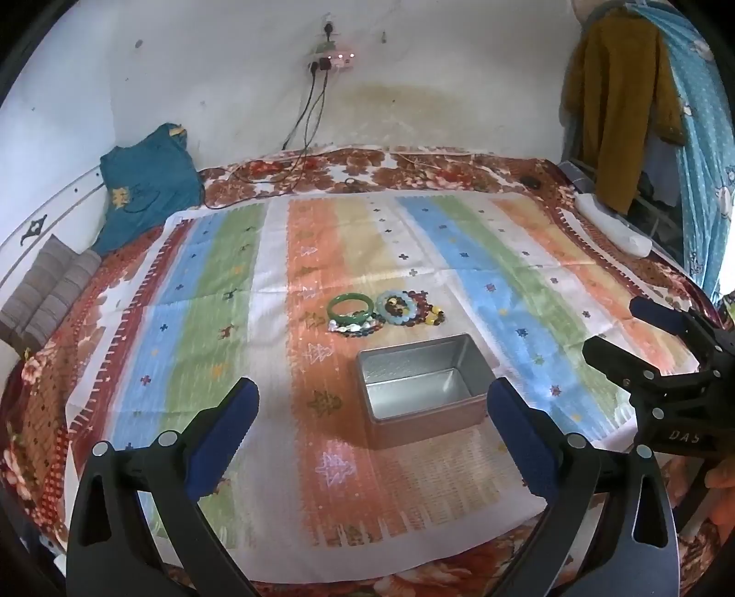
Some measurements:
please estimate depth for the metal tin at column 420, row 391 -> 0.335 metres
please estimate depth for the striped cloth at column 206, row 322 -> 0.406 metres
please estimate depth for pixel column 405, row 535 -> 0.197 metres
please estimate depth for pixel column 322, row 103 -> 0.862 metres
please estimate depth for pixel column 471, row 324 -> 0.431 metres
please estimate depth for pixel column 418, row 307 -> 0.456 metres
